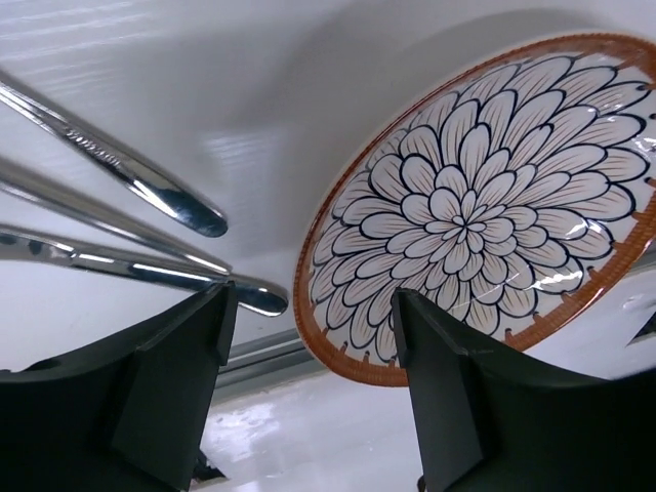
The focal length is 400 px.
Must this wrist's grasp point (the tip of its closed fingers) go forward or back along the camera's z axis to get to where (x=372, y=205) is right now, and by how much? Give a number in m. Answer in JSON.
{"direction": "forward", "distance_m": 0.040}

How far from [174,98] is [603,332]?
397 millimetres

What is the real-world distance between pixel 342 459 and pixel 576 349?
9.53 inches

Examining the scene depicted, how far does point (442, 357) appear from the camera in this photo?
0.093m

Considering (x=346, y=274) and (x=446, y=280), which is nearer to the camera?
(x=346, y=274)

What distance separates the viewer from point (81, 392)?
6.3 centimetres

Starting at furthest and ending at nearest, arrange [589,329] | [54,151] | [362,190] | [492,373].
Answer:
[589,329] → [362,190] → [54,151] → [492,373]

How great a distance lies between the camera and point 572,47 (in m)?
0.143

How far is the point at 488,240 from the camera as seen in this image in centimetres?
23.2

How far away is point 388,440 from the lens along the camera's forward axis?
0.382 metres

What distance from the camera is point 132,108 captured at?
142mm

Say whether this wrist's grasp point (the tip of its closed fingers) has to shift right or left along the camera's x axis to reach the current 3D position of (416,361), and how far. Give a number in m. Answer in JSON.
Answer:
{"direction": "right", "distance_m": 0.032}

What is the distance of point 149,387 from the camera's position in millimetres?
86

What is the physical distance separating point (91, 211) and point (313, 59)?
106 millimetres

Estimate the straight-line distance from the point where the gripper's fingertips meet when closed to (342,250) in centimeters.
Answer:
5.2

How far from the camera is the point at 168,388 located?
97 millimetres

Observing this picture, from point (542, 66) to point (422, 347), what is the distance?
0.123 m

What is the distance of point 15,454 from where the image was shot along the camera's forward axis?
0.055 m

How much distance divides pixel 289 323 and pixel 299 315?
0.063 metres

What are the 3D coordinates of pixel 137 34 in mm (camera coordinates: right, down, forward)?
(-61, -69, 128)

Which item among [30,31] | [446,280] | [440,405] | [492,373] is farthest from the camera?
[446,280]

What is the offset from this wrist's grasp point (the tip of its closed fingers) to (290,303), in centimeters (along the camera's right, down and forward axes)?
(-1.5, 1.4, 8.1)

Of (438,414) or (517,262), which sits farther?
(517,262)

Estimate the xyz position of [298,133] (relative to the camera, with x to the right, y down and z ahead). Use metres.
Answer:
(-0.012, -0.048, 0.165)

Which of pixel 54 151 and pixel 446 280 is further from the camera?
pixel 446 280

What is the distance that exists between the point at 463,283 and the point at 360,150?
0.124 metres

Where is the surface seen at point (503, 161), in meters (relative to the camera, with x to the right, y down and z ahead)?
(0.087, -0.044, 0.198)
